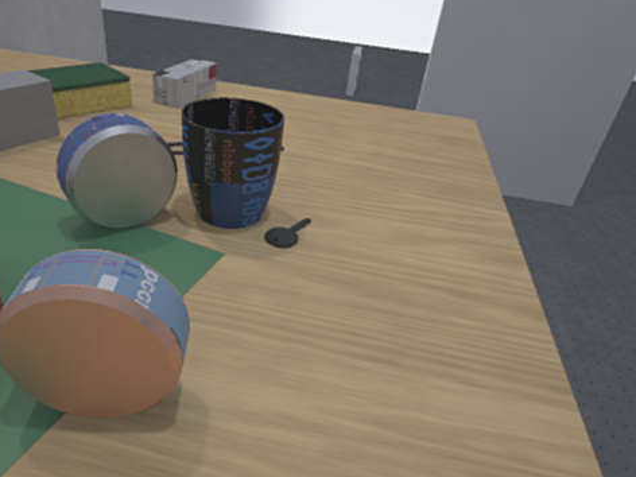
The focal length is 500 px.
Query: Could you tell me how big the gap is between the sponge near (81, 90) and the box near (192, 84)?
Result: About 2.9 cm.
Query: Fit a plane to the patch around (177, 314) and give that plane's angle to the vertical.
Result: About 23 deg.
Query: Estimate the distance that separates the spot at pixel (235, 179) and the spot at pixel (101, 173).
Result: About 9.6 cm.
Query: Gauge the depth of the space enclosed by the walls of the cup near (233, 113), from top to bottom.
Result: About 8.5 cm.
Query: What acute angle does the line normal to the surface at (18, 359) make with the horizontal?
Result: About 0 deg.
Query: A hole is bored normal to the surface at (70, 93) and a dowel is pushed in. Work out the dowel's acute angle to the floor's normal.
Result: About 89 deg.
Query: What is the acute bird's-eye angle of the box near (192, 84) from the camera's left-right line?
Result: About 71 deg.
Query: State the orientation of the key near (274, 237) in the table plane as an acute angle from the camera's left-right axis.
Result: About 56 deg.
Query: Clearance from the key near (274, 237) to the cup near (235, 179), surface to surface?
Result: About 1.6 cm.
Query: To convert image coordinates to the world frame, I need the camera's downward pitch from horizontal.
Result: About 32 deg.
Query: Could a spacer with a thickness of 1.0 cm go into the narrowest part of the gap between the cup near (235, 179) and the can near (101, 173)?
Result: No.
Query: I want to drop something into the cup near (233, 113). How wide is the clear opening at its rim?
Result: About 7.6 cm.
